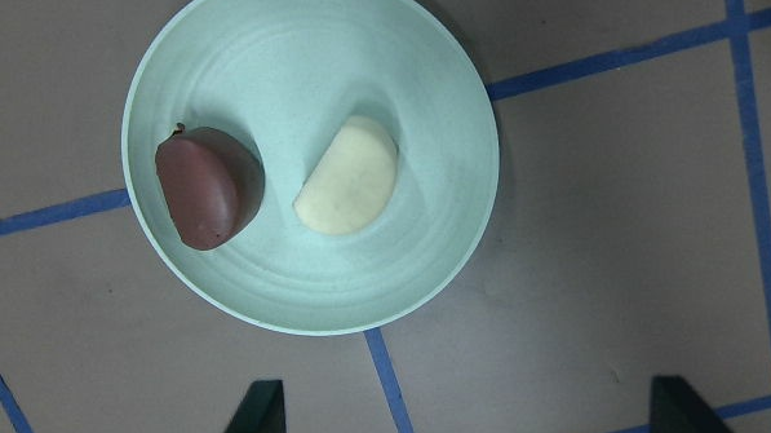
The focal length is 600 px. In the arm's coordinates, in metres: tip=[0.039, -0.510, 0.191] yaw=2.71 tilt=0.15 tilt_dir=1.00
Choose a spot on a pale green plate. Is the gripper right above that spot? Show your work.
Pale green plate: at (282, 52)
Spot straight below the gripper: (445, 197)
Error right in the image ≈ -0.088 m
Error up in the image ≈ 0.082 m
Image right, in the arm's axes = (cos(yaw), sin(yaw)) = (cos(2.71), sin(2.71)) = (-0.908, 0.418)
Image up, in the arm's axes = (-sin(yaw), cos(yaw)) = (-0.418, -0.908)
Move = error right × image right + error up × image up = -0.088 × (-0.908, 0.418) + 0.082 × (-0.418, -0.908) = (0.046, -0.111) m
Goal = tip + move = (0.039, -0.510) + (0.046, -0.111) = (0.085, -0.621) m
Distance to move = √(0.046² + (-0.111)²) = 0.120 m
Lined up (within 0.02 m)? 0.120 ≥ 0.02, so no
